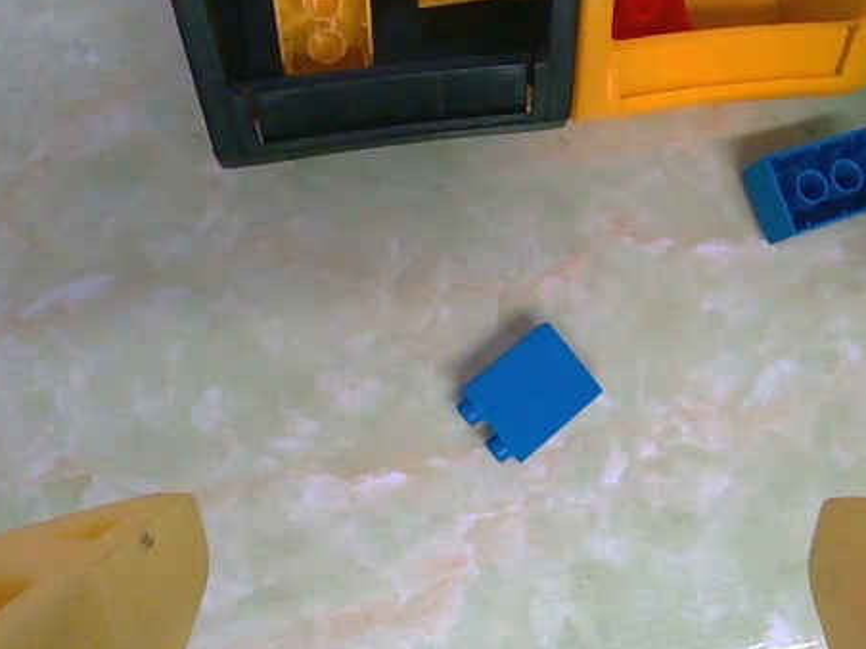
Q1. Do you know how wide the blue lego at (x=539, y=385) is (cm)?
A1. approx. 3.9 cm

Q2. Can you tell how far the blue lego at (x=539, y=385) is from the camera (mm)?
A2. approx. 259 mm

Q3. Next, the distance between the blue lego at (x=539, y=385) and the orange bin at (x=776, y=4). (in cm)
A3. approx. 19.4 cm

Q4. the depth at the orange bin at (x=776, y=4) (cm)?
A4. approx. 32.0 cm

